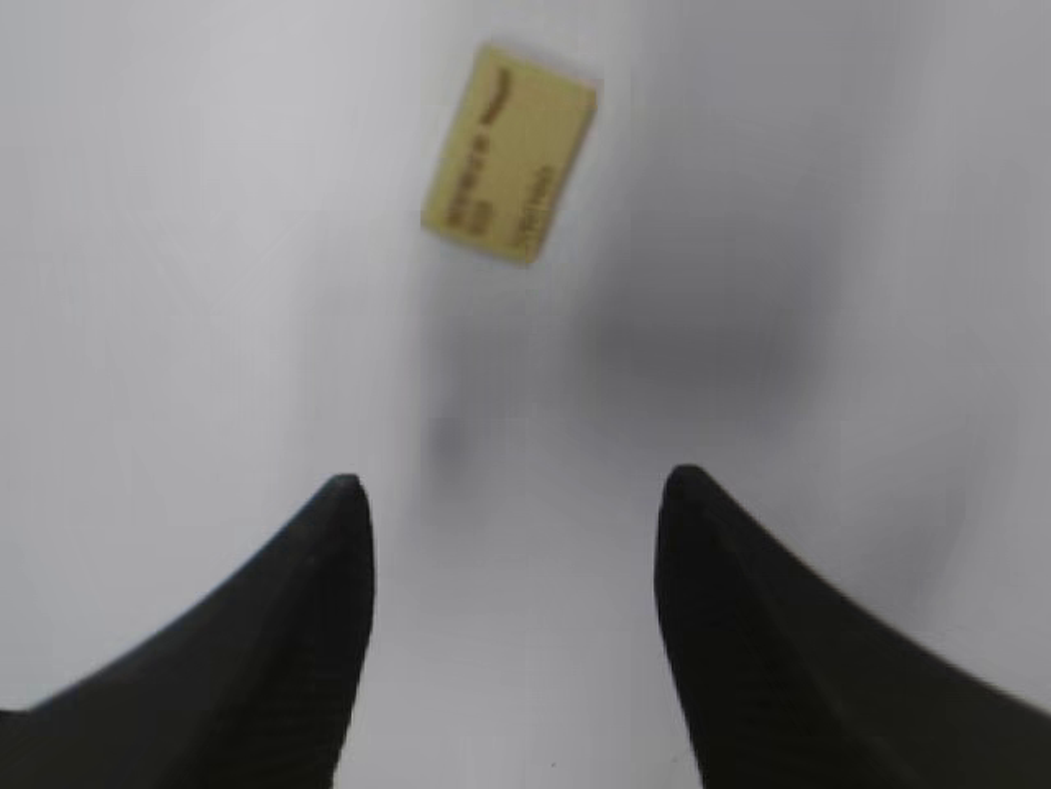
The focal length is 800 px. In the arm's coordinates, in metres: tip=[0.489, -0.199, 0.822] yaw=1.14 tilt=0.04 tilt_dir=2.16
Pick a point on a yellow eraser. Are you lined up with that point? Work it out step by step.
Yellow eraser: at (523, 115)
Spot straight below the gripper: (512, 397)
Gap right in the image ≈ 0.001 m
Gap up in the image ≈ 0.057 m
Image right, in the arm's axes = (cos(yaw), sin(yaw)) = (cos(1.14), sin(1.14)) = (0.418, 0.909)
Image up, in the arm's axes = (-sin(yaw), cos(yaw)) = (-0.909, 0.418)
Move = gap right * image right + gap up * image up = 0.001 * (0.418, 0.909) + 0.057 * (-0.909, 0.418) = (-0.051, 0.025) m
Goal = tip + move = (0.489, -0.199) + (-0.051, 0.025) = (0.438, -0.174) m
Length of the move = sqrt((-0.051)^2 + 0.025^2) = 0.057 m
Lined up (within 0.02 m)? 0.057 >= 0.02, so no
